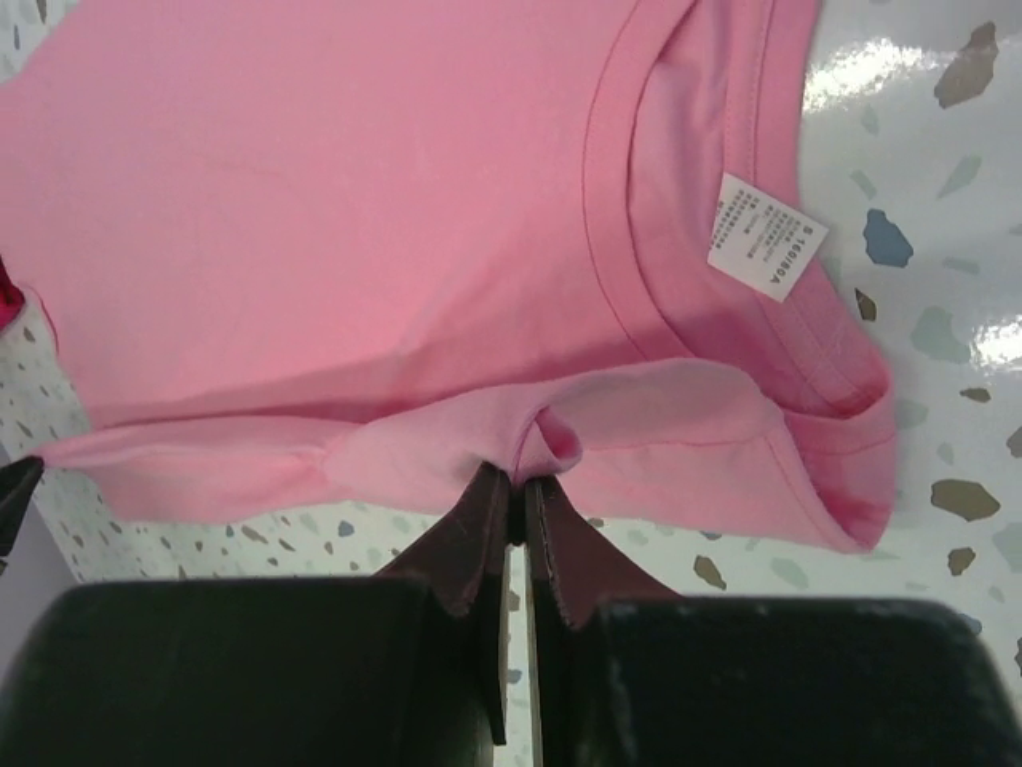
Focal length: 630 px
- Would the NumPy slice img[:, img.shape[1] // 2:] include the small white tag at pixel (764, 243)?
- yes
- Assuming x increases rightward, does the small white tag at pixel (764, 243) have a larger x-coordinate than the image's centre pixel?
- yes
